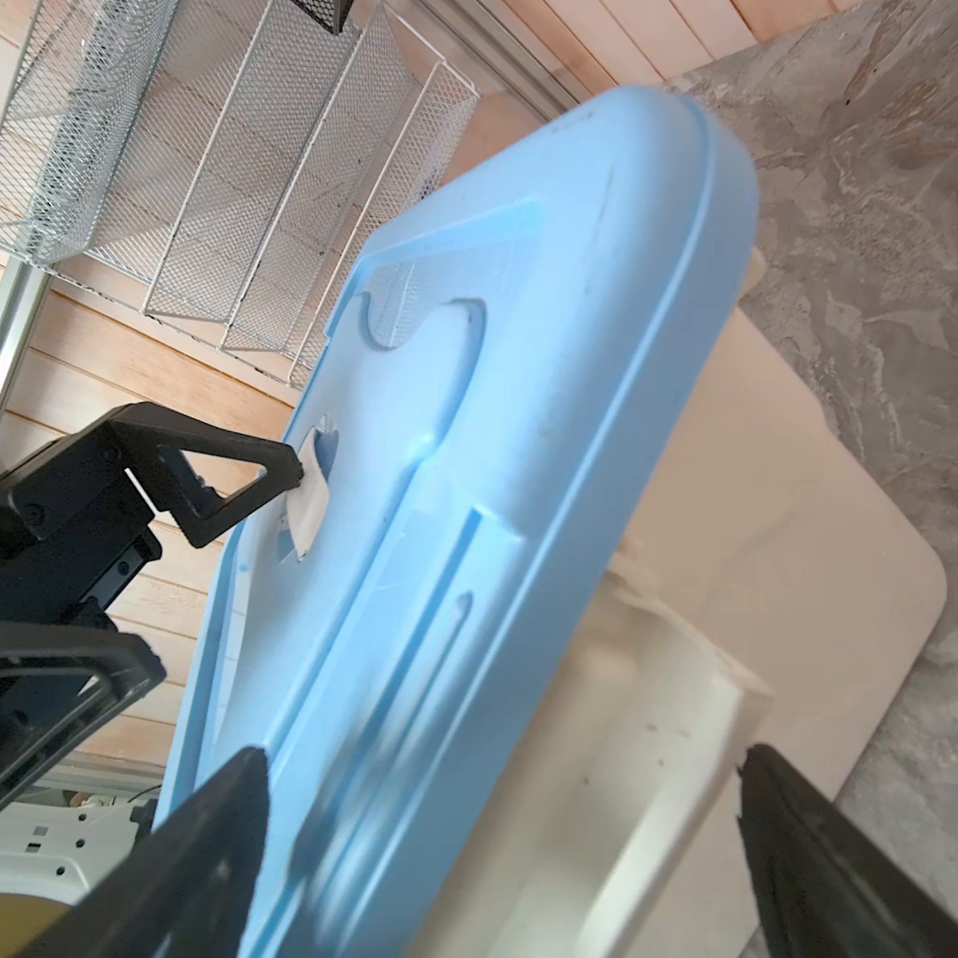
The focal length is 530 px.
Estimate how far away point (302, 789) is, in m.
0.099
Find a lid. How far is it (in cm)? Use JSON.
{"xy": [536, 301], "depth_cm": 8.7}
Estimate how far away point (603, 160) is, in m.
0.083
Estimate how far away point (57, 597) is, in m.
0.203
